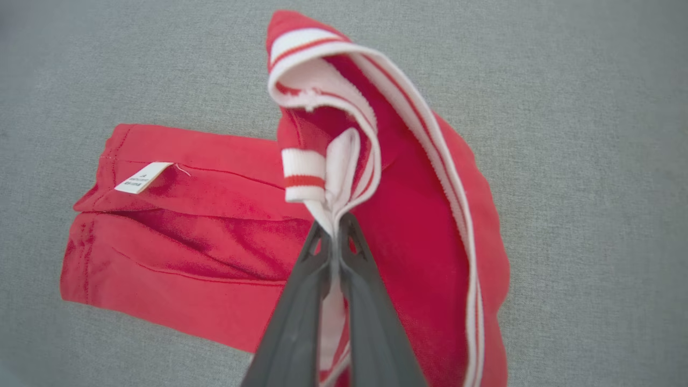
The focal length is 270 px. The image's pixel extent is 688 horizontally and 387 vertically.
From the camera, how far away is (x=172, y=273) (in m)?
0.18

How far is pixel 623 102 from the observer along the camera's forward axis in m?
0.20

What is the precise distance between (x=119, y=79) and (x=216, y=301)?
0.24 meters

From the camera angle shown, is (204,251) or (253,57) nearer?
(204,251)

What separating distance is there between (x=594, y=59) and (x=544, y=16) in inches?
2.44

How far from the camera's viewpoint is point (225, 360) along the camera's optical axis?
0.609ft

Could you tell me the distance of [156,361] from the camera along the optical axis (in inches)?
7.58

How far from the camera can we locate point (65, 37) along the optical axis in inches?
11.04

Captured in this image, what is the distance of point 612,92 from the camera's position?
0.21 meters

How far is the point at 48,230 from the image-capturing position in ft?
0.71

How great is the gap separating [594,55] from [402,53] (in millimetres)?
168

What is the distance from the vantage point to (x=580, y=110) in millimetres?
202

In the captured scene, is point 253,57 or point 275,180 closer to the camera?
point 275,180

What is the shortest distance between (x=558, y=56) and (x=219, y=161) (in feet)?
0.97

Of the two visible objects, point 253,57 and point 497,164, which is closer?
point 497,164

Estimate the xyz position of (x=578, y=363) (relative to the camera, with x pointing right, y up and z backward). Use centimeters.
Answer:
(15.1, -9.7, -16.3)

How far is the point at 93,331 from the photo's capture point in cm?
20.1

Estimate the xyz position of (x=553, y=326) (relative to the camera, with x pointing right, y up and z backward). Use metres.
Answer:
(0.136, -0.074, -0.168)

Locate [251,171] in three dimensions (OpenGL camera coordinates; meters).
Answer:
(-0.068, 0.031, -0.193)

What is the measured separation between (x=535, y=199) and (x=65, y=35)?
50.6cm

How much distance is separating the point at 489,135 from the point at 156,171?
0.816ft
